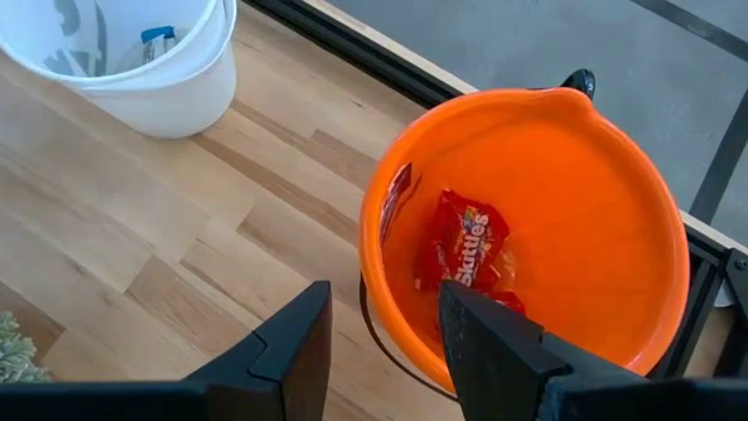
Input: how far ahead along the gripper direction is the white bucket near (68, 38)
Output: 24.6 cm.
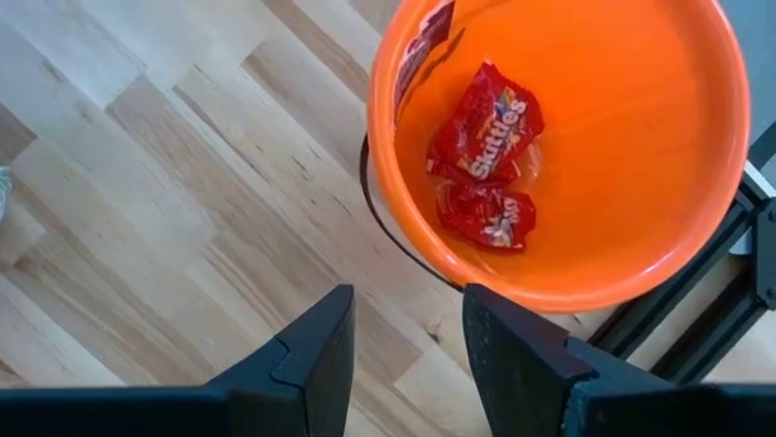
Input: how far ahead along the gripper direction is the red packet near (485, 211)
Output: 16.9 cm.
